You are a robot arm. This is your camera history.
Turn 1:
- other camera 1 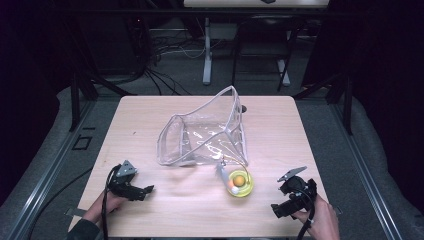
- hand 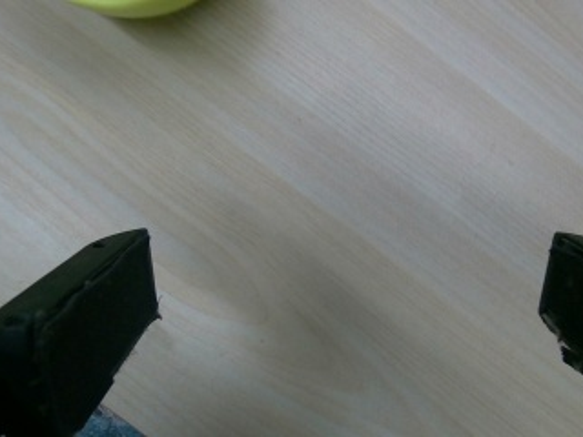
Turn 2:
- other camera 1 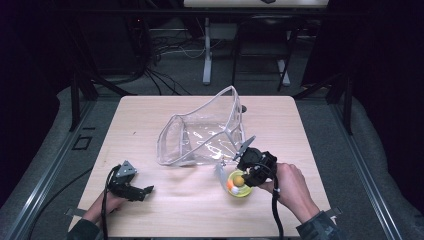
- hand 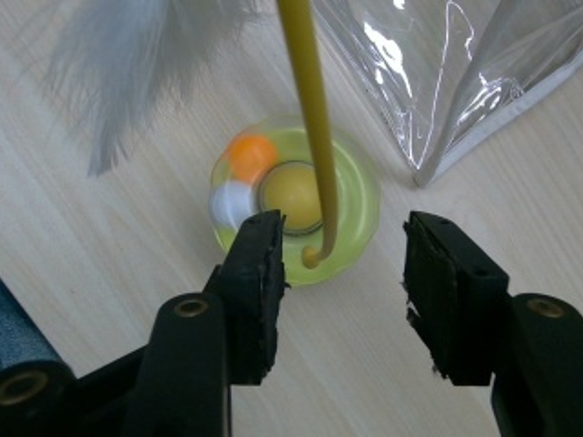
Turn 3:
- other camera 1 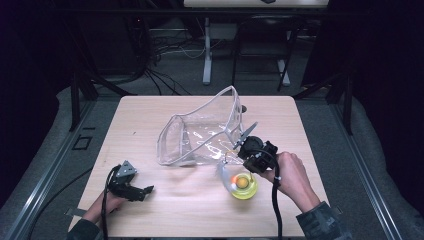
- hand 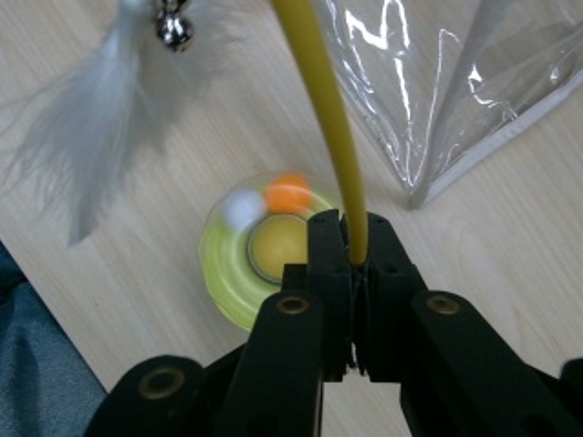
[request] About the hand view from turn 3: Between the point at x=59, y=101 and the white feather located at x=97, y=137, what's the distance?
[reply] Around 1.3 in, point to point.
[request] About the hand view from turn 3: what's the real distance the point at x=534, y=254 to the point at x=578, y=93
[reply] About 5.2 in apart.
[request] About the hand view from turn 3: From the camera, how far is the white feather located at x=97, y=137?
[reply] The white feather located at x=97, y=137 sits about 10.3 in away.
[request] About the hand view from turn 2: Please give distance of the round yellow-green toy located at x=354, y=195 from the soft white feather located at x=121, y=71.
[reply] Just about 6.1 in.
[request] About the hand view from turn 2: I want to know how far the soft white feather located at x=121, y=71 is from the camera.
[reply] The depth is 9.3 in.
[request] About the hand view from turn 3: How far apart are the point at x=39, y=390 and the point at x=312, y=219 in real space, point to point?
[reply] That's roughly 10.8 in.
